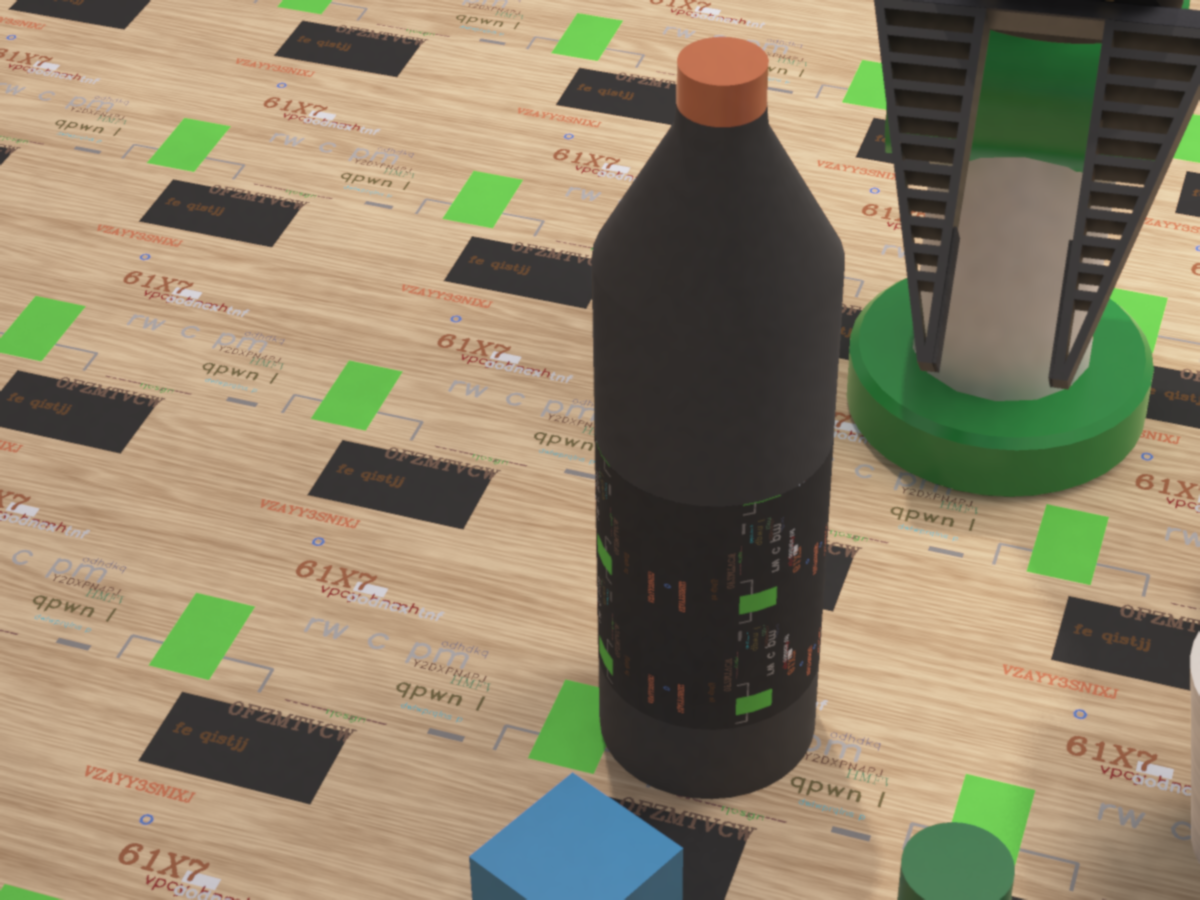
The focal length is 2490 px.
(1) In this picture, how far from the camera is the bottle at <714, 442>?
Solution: 33.9 inches
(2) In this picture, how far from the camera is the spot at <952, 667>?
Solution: 40.8 inches
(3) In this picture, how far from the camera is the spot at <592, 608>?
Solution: 41.9 inches
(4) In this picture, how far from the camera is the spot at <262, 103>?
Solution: 53.9 inches
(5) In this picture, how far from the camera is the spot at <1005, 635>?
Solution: 41.3 inches
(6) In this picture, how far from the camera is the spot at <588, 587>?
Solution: 42.3 inches
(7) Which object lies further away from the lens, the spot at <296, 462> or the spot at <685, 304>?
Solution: the spot at <296, 462>
